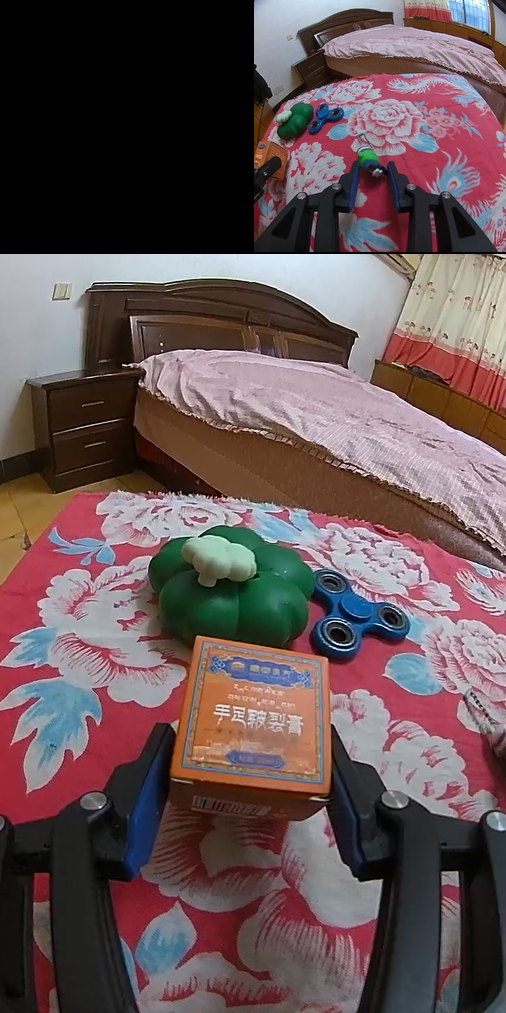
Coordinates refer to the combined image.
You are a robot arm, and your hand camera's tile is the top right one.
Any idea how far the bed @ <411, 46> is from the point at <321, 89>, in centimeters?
~67.6 centimeters

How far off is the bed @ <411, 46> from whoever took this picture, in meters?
~0.652 meters

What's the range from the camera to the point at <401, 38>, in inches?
~39.3 inches

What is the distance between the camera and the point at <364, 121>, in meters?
~0.185 meters

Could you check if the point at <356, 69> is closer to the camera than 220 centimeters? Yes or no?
yes

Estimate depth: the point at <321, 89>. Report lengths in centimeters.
~29.0 centimeters

